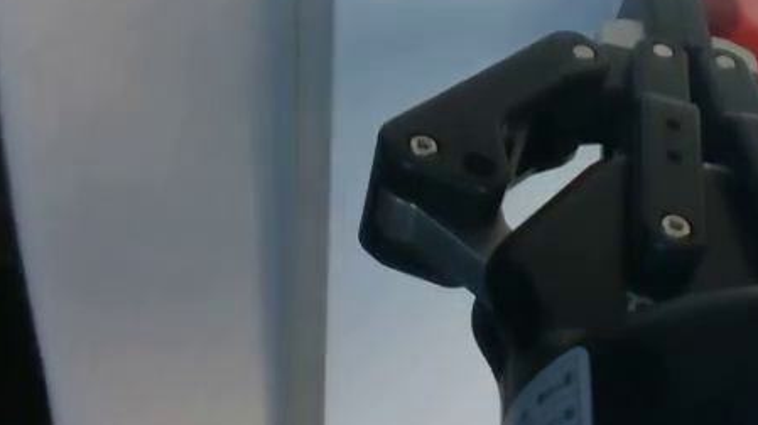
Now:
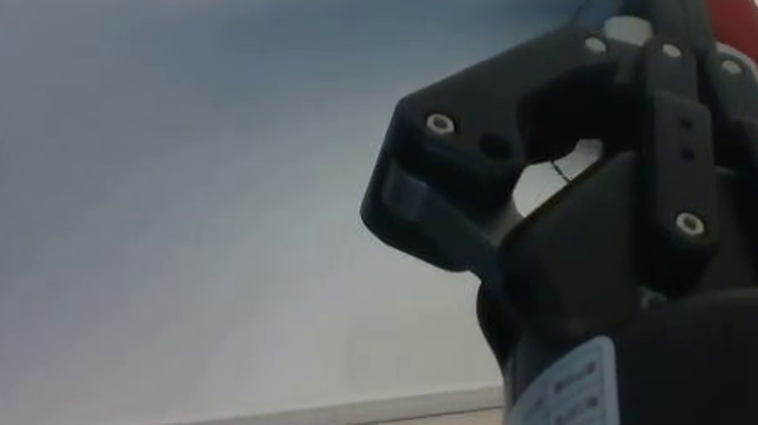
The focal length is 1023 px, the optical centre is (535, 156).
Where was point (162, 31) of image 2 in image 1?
hidden
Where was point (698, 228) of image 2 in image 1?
moved
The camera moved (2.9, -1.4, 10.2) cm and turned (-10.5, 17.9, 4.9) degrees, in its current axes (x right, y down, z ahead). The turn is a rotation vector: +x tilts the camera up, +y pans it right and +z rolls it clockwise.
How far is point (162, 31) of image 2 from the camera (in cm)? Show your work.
In image 1: hidden, so can't triangulate
Depth ≈ 24.0 cm
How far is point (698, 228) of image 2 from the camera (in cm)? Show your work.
In image 1: it moved, so can't triangulate
Depth ≈ 14.0 cm
